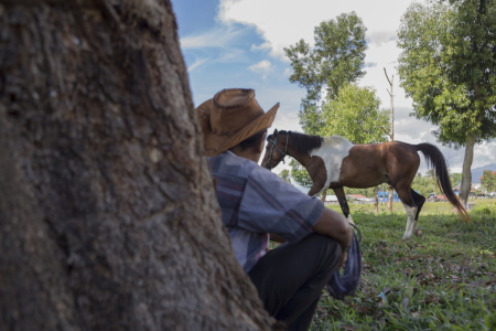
Using depth, how far is the shirt sleeve @ x=277, y=206 from pixel x=34, y=277, in cm? 82.1
Using depth, how far is pixel x=9, y=75 from pixel x=6, y=174, in cm? 23.1
Depth to the shirt sleeve, please. Answer in cm. 159.0
Quick one: depth of pixel x=34, y=277, in cm? 106.0
what is distance of pixel x=33, y=52 to the camera
Answer in cm. 104.8
Quick one: depth of pixel x=6, y=174, in cm? 104.2
Could you estimate how far pixel x=9, y=75 is from the camera, in cm? 102.7
